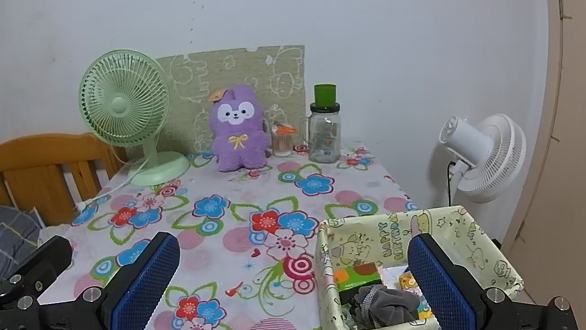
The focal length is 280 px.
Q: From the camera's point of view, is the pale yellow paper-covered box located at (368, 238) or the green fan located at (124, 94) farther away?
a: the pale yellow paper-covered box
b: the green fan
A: b
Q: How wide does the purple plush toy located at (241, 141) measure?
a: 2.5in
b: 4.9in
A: b
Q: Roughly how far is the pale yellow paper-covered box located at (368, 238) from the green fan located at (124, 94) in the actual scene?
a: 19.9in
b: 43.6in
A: a
